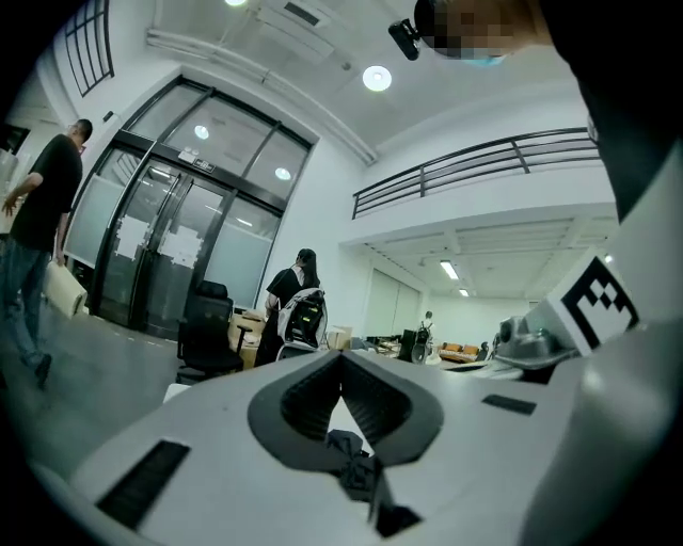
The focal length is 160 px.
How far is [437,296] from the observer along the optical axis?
224.92 inches

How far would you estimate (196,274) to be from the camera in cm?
189.0

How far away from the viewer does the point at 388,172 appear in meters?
2.956

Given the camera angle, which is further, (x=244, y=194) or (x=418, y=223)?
(x=244, y=194)

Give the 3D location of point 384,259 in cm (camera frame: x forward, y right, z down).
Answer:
(415.8, 114.1, -34.3)

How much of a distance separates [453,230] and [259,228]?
308.6 cm

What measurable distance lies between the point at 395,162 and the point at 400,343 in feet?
16.299

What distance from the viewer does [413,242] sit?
2960mm

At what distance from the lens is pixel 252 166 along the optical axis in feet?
7.779

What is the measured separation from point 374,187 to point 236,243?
2768mm

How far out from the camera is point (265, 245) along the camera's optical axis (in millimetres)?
2606

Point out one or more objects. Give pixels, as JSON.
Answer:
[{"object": "small dark scrap", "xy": [358, 475]}]

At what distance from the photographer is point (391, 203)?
269.3 cm

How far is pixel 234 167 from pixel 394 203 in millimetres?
2852

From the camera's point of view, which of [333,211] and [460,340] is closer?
[333,211]

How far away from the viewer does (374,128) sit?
2823 mm

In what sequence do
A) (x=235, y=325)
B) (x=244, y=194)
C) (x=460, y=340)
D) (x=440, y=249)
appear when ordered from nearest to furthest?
1. (x=235, y=325)
2. (x=244, y=194)
3. (x=440, y=249)
4. (x=460, y=340)

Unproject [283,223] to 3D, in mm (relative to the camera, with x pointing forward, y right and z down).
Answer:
(2574, -983, -835)
